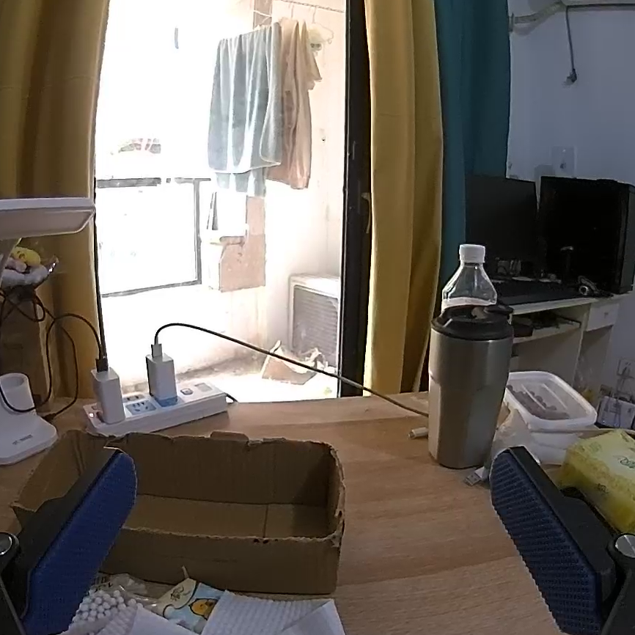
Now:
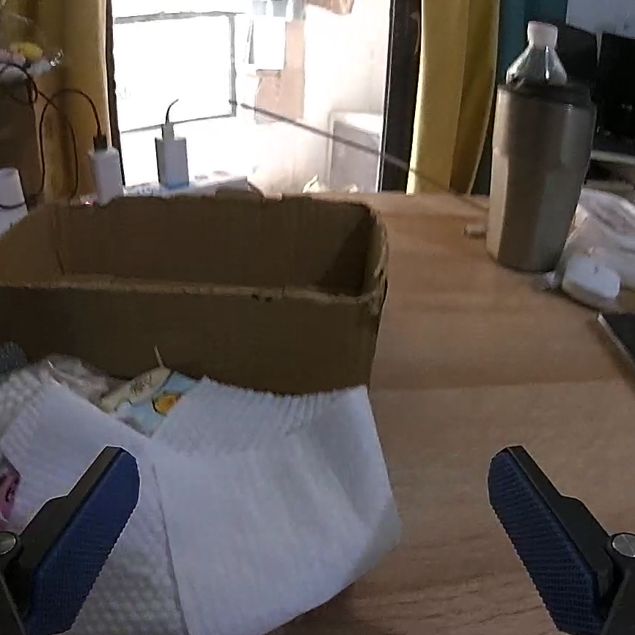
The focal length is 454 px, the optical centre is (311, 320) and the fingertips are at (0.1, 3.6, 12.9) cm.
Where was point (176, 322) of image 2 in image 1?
[199, 553]
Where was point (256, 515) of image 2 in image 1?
out of view
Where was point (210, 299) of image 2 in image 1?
[223, 542]
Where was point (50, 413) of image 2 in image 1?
[136, 627]
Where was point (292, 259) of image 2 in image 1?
[271, 485]
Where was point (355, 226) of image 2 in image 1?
[318, 462]
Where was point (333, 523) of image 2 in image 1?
out of view
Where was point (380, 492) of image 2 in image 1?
out of view
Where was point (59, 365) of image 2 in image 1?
[115, 580]
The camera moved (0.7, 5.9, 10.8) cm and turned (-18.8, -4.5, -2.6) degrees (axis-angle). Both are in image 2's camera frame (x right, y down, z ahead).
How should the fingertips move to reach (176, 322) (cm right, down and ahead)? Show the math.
Match in image 1: (199, 553)
Lens distortion: too large to triangulate
Depth ≈ 21.3 cm
Right of the camera ≈ -6.6 cm
Down from the camera ≈ 0.1 cm
From the fingertips = (right, down, depth) − fingertips = (-6.6, 0.1, 21.3) − (0.1, 3.6, 12.9) = (-6.7, -3.5, 8.4) cm
Is that point where the fingertips would close? no
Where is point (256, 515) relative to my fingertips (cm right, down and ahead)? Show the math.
Match in image 1: out of view, so can't triangulate
Depth ≈ 13.8 cm
Right of the camera ≈ -1.8 cm
Down from the camera ≈ 6.4 cm
From the fingertips = (right, down, depth) − fingertips = (-1.8, 6.4, 13.8) − (0.1, 3.6, 12.9) = (-1.9, 2.8, 0.9) cm
Is that point where the fingertips would close? no
